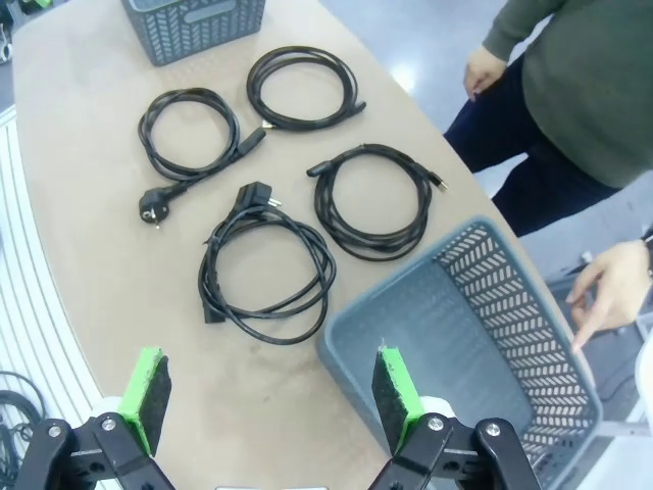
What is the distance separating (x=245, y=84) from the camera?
0.52 metres

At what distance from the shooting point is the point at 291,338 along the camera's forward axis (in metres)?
0.39

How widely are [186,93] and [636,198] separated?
2.76m

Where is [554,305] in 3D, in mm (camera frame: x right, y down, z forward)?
(359, 81, 506)

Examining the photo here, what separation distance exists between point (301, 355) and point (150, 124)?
37.4 centimetres

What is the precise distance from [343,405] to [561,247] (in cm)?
166.4

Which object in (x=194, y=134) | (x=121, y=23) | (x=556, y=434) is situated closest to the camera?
(x=556, y=434)

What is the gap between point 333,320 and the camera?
0.31m

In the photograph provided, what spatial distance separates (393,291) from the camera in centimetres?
45.5

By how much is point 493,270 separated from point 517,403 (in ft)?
0.68

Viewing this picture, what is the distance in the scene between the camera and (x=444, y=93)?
1609 mm

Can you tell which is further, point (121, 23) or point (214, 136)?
point (121, 23)

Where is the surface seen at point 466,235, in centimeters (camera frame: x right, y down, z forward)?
(15.9, -2.2, 40.1)

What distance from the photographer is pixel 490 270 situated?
404mm

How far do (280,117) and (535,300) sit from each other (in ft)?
1.32

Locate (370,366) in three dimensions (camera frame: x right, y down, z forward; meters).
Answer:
(0.052, 0.132, 0.422)

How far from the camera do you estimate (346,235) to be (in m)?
0.46

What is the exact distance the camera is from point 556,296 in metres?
1.39

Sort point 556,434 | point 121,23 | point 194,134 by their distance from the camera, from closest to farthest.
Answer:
point 556,434 → point 194,134 → point 121,23

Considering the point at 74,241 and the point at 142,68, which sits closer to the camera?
the point at 74,241

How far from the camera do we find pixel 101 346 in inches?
14.56

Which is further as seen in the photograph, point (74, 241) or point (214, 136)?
point (214, 136)

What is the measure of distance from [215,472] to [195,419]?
0.07 meters
